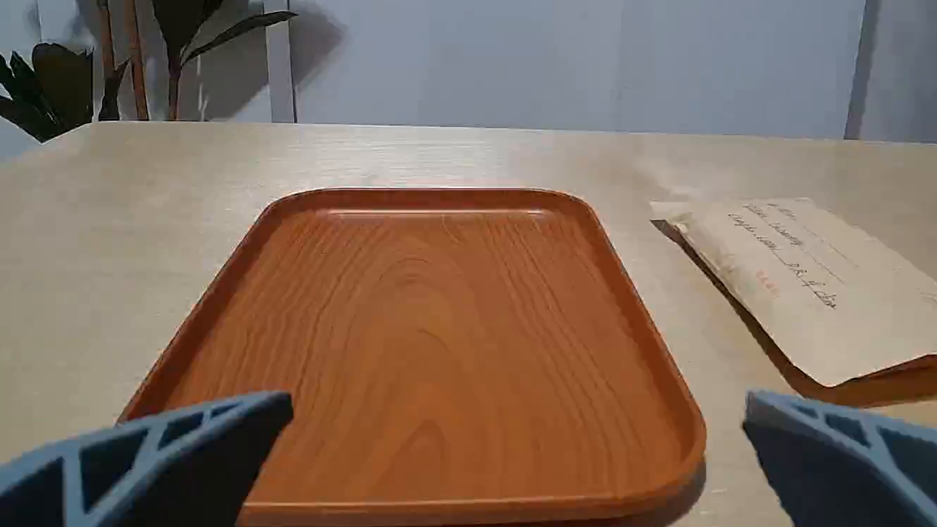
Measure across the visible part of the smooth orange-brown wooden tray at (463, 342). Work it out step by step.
Actual size ≈ 17.3 cm
Edges: (158, 360), (668, 354)
Size in pixels = sqrt((668 - 158)^2 + (360 - 354)^2) = 510 px
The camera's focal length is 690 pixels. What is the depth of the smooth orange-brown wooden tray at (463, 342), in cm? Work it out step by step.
Distance from the camera = focal length * actual size / size in pixels = 690 * 17.3 / 510 = 23.4 cm
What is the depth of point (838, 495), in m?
0.087
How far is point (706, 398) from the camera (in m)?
0.231
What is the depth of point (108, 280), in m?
0.295
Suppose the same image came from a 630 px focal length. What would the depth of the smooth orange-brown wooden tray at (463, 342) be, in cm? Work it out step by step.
Distance from the camera = focal length * actual size / size in pixels = 630 * 17.3 / 510 = 21.4 cm
